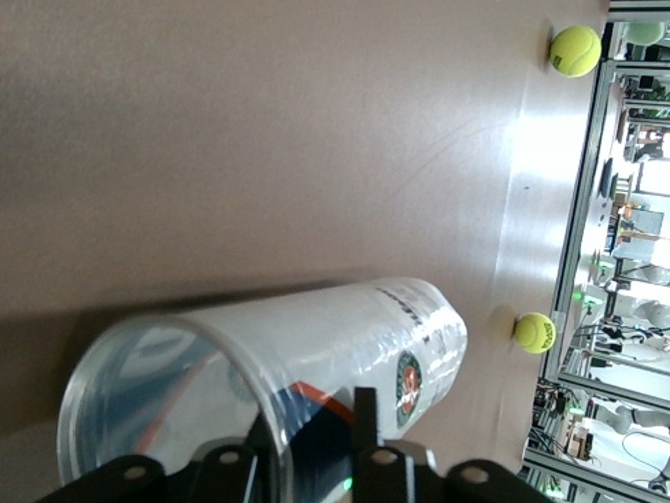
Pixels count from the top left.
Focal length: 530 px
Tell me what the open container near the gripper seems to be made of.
It seems to be made of clear plastic with a printed label around it.
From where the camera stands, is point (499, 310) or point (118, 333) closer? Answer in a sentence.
That's point (118, 333).
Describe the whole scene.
A clear cylindrical container with a mostly white label lies on a smooth brownish surface, right by the dark gripper fingers. Two tennis balls sit farther off near the edge of the surface, which has a metal frame along it. The view is turned sideways, and a cluttered workspace with cables and equipment shows in the background.
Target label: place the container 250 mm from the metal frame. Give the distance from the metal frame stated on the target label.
The label states 250 mm.
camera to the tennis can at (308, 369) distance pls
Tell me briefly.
0.164 meters from the camera.
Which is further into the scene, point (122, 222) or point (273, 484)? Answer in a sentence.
The more distant is point (122, 222).
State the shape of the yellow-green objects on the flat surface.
Round, like spheres.
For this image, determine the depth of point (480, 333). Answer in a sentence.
The camera is 0.677 meters from point (480, 333).
